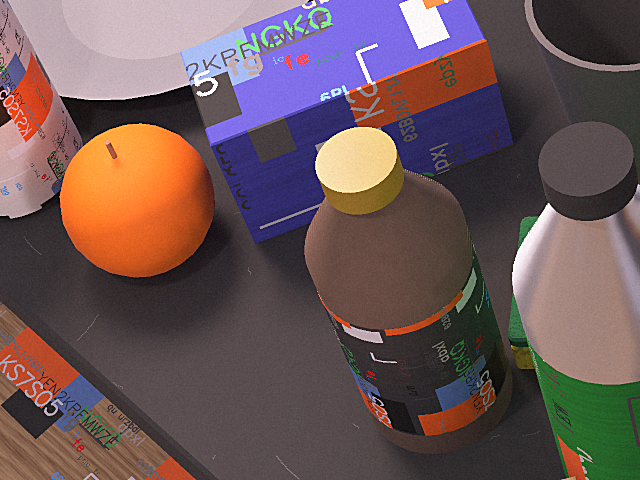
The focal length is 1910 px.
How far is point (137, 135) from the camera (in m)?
0.848
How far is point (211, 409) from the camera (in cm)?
82.8
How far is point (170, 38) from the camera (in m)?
0.963
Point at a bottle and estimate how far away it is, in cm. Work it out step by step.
Pixel: (406, 297)
Edges: (329, 318), (477, 259)
Size in pixels = √((477 - 329)² + (318 - 259)²) = 159 px
Physical size ≈ 6.1 cm
Distance from the camera = focal length × physical size / size in pixels = 1910 × 6.1 / 159 = 73.3 cm
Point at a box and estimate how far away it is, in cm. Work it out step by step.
Pixel: (339, 86)
Edges: (212, 149), (487, 44)
Size in pixels = √((487 - 212)² + (149 - 44)²) = 294 px
Physical size ≈ 12.7 cm
Distance from the camera = focal length × physical size / size in pixels = 1910 × 12.7 / 294 = 82.5 cm
